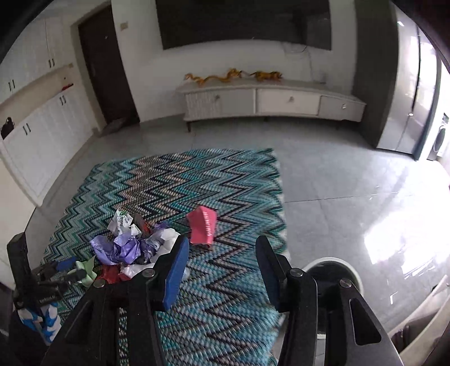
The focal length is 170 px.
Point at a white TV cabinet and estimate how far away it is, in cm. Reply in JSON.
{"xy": [269, 101], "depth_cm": 129.1}
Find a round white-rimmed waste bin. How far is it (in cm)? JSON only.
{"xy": [349, 270], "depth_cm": 39.0}
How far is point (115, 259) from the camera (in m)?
0.223
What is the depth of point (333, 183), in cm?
96.0
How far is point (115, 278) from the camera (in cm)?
23.8
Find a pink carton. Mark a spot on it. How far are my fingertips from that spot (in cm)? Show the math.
Where the fingertips would meet: pixel (223, 243), depth ≈ 12.9 cm
Pink carton: pixel (202, 228), depth ≈ 26.9 cm
Ahead = object depth - fingertip depth = 26.9 - 12.9 = 14.0 cm
Right of the fingertips ≈ -3.1 cm
Down from the fingertips ≈ 1.5 cm
Total distance = √(ahead² + right² + down²) = √(14.0² + (-3.1)² + 1.5²) = 14.4 cm
